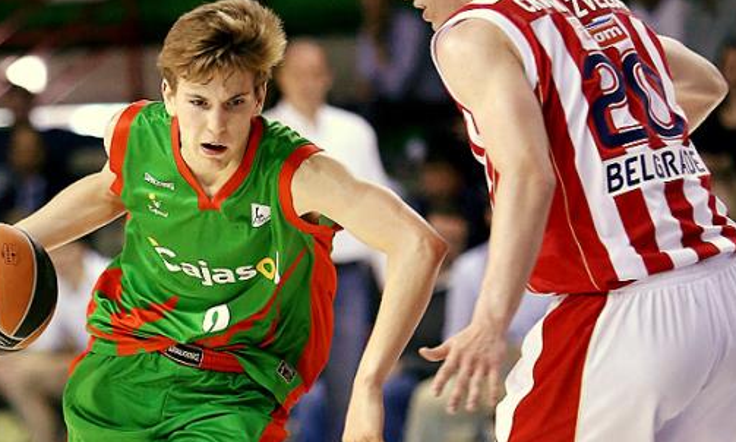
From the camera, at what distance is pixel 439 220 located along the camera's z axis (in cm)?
1496

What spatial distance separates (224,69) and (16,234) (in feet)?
2.67

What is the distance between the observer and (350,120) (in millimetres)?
14211

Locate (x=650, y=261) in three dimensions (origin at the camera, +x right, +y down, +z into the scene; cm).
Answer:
(58, 8, 613)

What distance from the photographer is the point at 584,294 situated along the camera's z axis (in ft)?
20.7

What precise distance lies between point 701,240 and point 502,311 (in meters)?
0.88

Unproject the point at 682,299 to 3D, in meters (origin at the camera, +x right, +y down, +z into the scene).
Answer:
(0.64, 0.16, 6.16)

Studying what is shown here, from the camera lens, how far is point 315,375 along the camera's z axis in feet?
26.6

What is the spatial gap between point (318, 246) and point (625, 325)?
182cm

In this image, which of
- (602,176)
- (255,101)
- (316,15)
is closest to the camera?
(602,176)

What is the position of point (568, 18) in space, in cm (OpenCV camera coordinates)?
(42, -42, 631)

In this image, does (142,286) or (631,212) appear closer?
(631,212)

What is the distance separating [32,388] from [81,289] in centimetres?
61

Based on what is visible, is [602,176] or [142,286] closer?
[602,176]

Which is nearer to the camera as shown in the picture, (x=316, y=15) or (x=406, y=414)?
(x=406, y=414)

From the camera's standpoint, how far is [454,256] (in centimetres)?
1509

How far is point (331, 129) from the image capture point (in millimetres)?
14117

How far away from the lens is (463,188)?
1563 cm

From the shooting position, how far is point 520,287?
5602 millimetres

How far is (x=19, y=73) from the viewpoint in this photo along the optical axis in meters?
22.7

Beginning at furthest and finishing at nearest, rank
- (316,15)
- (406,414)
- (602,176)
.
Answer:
(316,15), (406,414), (602,176)

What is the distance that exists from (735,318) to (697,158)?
0.45 m

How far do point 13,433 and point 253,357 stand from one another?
28.9 ft
